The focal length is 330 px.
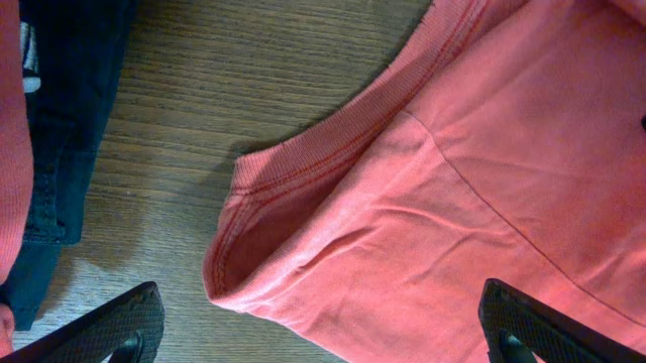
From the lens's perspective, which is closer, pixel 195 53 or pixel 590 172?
pixel 195 53

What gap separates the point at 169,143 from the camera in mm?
147

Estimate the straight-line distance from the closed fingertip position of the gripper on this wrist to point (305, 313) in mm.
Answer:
82

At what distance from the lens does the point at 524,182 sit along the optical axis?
0.17 m

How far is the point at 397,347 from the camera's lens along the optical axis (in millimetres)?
180

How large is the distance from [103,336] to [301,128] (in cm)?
10.7

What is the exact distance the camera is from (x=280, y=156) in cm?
15.3

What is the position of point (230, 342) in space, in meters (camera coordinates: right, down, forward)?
(-0.048, 0.083, 0.170)

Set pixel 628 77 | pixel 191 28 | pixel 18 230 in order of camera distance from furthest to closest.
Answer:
pixel 628 77 > pixel 191 28 > pixel 18 230

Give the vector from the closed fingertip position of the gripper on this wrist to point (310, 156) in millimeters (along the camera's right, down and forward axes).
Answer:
(-5, -46, 59)

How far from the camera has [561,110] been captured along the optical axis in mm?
162

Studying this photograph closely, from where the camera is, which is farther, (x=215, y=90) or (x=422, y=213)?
(x=422, y=213)

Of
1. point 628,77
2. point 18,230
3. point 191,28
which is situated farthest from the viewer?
point 628,77

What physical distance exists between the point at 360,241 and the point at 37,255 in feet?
0.46

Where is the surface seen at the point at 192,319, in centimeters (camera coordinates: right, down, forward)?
(-6.6, 6.9, 16.5)

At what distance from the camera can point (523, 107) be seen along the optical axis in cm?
16.0

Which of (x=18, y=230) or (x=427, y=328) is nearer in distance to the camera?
(x=18, y=230)

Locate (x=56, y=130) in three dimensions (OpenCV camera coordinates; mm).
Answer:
(-96, -19, 116)

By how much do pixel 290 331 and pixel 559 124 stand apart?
174 mm

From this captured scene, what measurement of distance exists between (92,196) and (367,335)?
6.01 inches

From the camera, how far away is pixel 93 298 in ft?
0.52

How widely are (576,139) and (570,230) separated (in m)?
0.05

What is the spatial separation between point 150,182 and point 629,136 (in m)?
0.24

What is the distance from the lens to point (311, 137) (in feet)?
0.50

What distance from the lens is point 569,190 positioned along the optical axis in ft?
0.56

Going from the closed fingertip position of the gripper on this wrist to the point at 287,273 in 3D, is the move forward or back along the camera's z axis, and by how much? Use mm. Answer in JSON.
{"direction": "forward", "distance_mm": 66}

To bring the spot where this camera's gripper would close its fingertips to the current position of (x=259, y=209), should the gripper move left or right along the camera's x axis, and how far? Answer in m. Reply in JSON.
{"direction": "left", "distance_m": 0.029}
